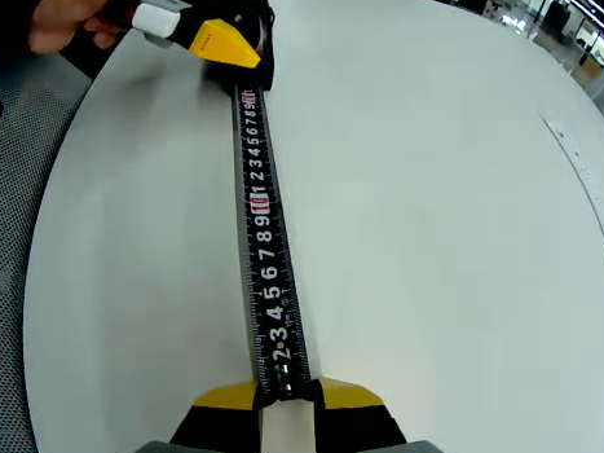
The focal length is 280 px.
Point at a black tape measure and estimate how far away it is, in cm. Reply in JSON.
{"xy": [280, 355], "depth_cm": 11.4}
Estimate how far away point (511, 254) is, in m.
0.146
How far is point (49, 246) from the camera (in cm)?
15.9
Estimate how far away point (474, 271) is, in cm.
14.3
